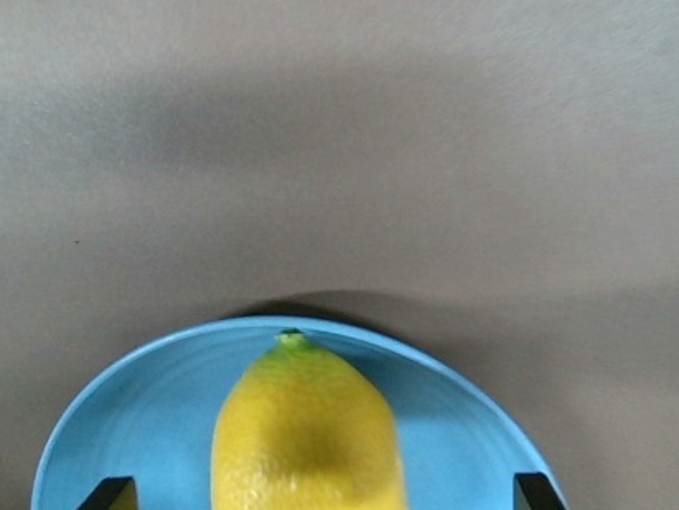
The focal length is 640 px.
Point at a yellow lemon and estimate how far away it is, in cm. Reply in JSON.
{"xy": [309, 479], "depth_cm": 17.9}
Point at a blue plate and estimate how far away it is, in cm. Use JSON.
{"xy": [126, 428], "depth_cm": 23.6}
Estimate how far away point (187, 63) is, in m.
0.21
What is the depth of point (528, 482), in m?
0.14
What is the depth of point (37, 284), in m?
0.24
